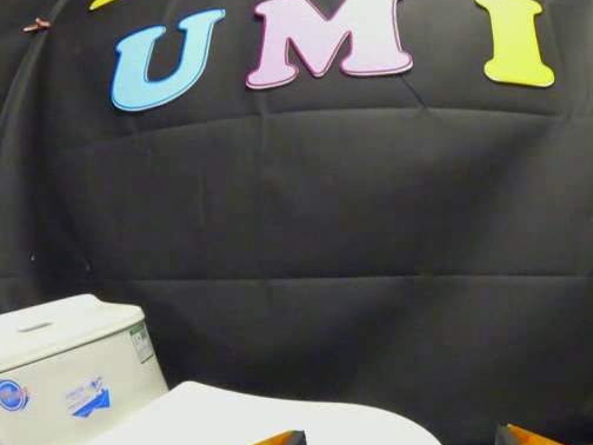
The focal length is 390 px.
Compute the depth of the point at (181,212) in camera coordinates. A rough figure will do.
33 inches

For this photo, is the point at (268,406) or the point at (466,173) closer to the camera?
The point at (268,406)

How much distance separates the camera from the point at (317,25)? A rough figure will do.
31 inches

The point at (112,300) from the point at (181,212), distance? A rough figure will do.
12 inches

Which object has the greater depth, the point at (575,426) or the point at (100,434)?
The point at (575,426)

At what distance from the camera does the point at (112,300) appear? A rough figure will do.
35 inches

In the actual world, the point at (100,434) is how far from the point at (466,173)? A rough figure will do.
32 inches

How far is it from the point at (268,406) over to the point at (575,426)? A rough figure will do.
29 inches

